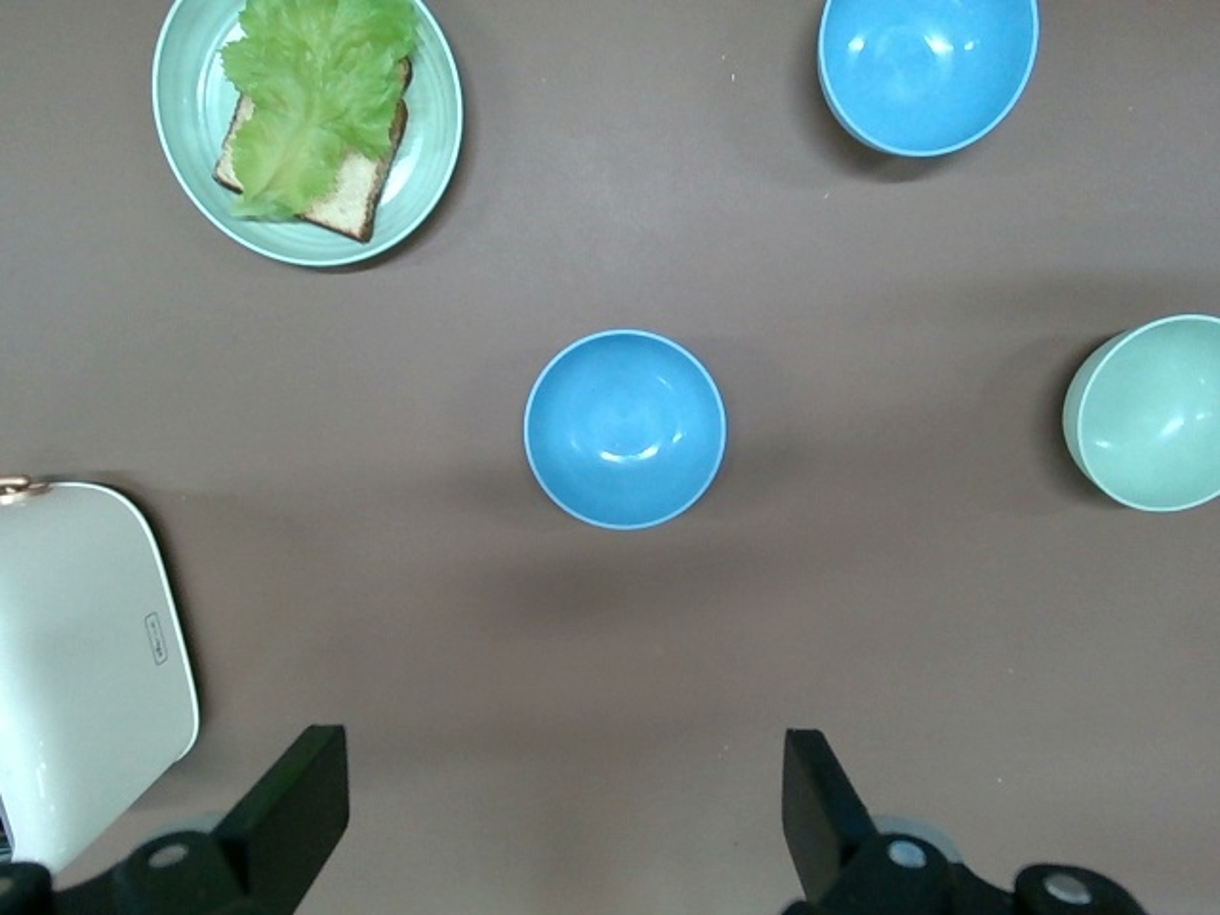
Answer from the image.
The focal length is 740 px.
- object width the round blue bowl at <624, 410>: 13 cm.
